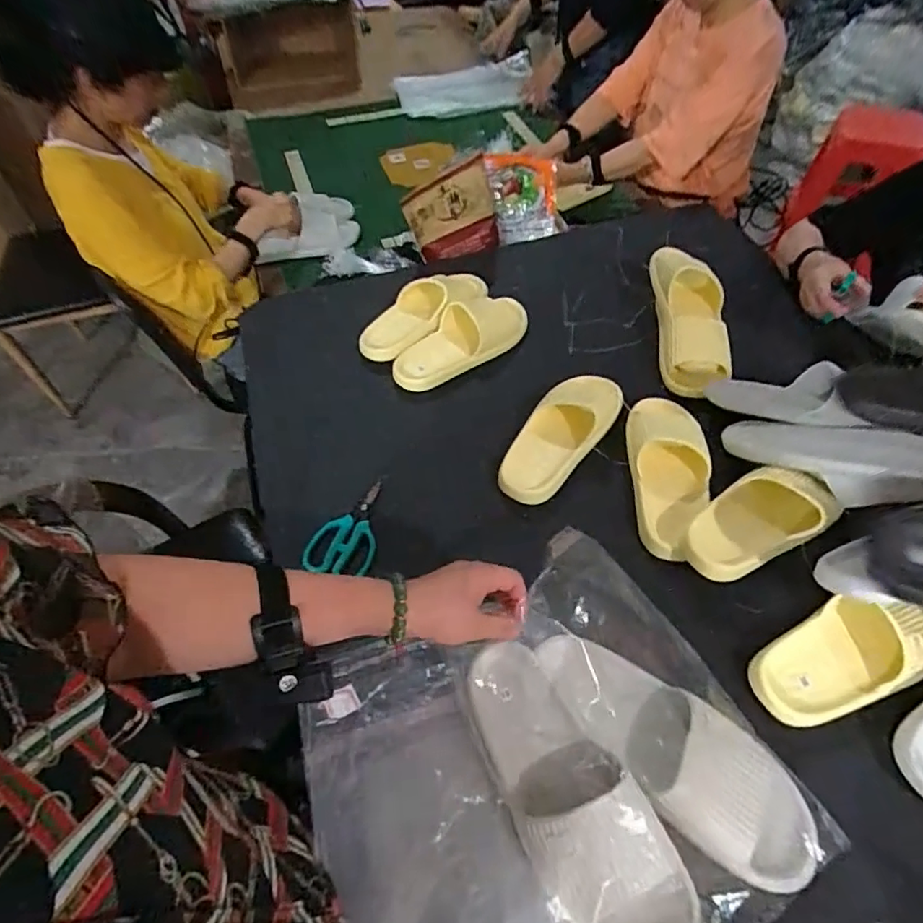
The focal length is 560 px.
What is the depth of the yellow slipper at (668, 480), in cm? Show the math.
Edges: (660, 398), (683, 561)
True size across the view: about 21.8 cm
Size in pixels = sqrt((683 - 660)^2 + (561 - 398)^2) = 165 px
Distance from the camera = focal length * true size / size in pixels = 560 * 21.8 / 165 = 74.0 cm
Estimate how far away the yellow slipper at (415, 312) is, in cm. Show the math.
Edges: (361, 355), (476, 275)
True size across the view: about 23.6 cm
Size in pixels = sqrt((476 - 361)^2 + (355 - 275)^2) = 140 px
Distance from the camera = focal length * true size / size in pixels = 560 * 23.6 / 140 = 94.4 cm
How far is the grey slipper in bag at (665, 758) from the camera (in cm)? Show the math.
Edges: (548, 638), (814, 874)
True size across the view: about 33.7 cm
Size in pixels = sqrt((814 - 548)^2 + (874 - 638)^2) = 356 px
Distance from the camera = focal length * true size / size in pixels = 560 * 33.7 / 356 = 53.0 cm
